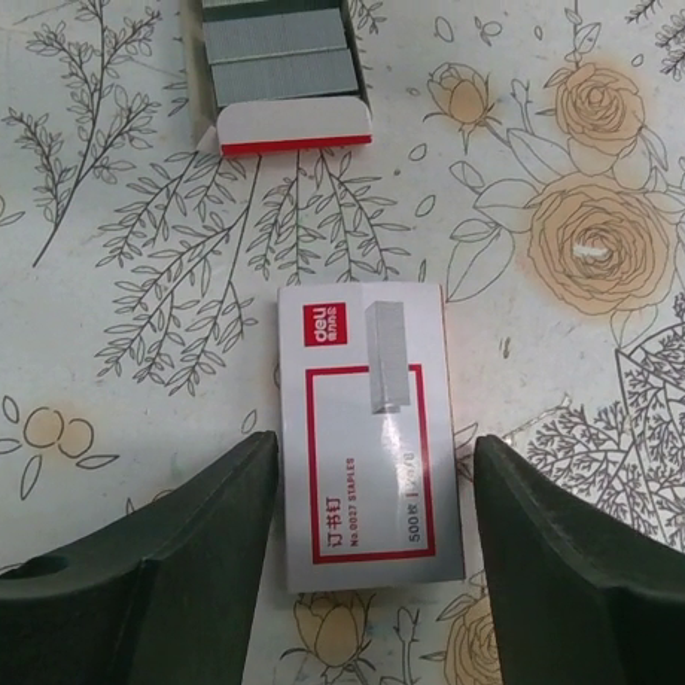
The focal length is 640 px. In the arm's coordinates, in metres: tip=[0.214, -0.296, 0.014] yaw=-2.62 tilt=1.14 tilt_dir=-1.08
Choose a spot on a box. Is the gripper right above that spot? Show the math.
Box: pixel (367, 410)
Spot straight below the gripper: (376, 444)
Offset right in the picture ~ -0.003 m
Offset up in the picture ~ 0.007 m
Picture right, in the arm's axes = (cos(yaw), sin(yaw)) = (cos(-2.62), sin(-2.62)) = (-0.867, -0.498)
Picture up, in the arm's axes = (-sin(yaw), cos(yaw)) = (0.498, -0.867)
Move = offset right * picture right + offset up * picture up = -0.003 * (-0.867, -0.498) + 0.007 * (0.498, -0.867) = (0.006, -0.005) m
Goal = tip + move = (0.214, -0.296) + (0.006, -0.005) = (0.220, -0.301) m
Distance to move = sqrt(0.006**2 + (-0.005)**2) = 0.008 m
Lined up (within 0.02 m)? 0.008 < 0.02, so yes
